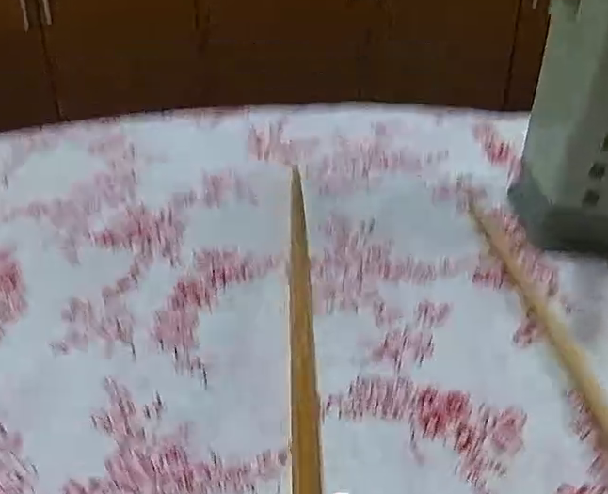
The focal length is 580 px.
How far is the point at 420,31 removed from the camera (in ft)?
4.251

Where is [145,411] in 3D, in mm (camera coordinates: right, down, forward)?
(-51, 51, 176)

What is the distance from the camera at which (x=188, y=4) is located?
1228 mm

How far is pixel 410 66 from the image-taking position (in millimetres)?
1349

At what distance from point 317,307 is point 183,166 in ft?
0.401

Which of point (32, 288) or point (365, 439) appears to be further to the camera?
point (32, 288)

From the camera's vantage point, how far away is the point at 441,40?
1.308m

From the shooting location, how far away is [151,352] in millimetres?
197

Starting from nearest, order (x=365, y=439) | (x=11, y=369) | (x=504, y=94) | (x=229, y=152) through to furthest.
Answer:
(x=365, y=439) → (x=11, y=369) → (x=229, y=152) → (x=504, y=94)

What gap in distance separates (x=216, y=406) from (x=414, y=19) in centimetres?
127.6

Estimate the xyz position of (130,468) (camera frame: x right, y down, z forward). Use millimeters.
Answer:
(-53, 64, 159)

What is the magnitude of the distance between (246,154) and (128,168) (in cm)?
6.2

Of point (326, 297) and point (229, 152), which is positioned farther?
point (229, 152)

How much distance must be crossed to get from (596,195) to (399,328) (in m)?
0.110

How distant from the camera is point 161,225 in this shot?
0.256m

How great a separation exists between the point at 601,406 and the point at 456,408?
0.053m

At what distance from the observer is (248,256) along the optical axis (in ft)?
0.782

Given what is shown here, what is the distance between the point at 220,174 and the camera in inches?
11.30

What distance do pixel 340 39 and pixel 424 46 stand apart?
0.197 m

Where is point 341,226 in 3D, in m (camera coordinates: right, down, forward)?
(0.016, -0.009, 0.256)

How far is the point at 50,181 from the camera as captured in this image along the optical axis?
0.953ft

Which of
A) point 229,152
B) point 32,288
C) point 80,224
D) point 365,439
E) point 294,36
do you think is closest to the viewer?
point 365,439

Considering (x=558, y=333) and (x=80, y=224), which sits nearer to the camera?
(x=558, y=333)
